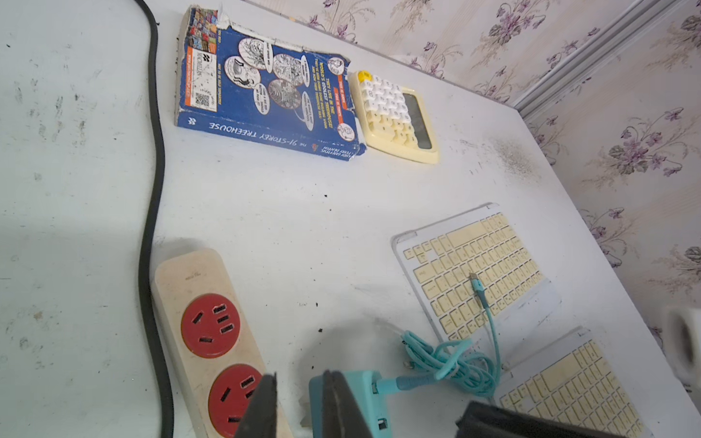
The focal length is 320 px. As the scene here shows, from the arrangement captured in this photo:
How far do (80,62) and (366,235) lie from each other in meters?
0.31

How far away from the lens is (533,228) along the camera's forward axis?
1.826 ft

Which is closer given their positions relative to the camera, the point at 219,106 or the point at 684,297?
the point at 219,106

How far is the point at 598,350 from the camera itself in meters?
0.48

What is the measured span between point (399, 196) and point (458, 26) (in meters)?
0.41

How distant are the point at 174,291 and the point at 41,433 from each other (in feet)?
0.29

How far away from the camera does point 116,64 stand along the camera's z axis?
0.27 meters

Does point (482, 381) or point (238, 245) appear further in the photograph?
point (482, 381)

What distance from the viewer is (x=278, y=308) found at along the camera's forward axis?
25.5cm

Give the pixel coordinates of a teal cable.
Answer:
(473, 278)

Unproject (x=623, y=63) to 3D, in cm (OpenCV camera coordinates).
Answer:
(53.9, -29.6, 73.0)

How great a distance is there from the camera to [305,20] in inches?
20.59

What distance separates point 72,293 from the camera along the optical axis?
18.2 cm

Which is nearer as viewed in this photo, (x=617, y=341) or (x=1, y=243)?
(x=1, y=243)

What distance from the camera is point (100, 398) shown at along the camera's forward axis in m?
0.17

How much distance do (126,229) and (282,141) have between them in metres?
0.17

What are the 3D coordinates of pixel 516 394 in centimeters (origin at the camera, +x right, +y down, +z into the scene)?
(16.1, 16.3, 35.7)

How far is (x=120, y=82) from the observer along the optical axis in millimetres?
263
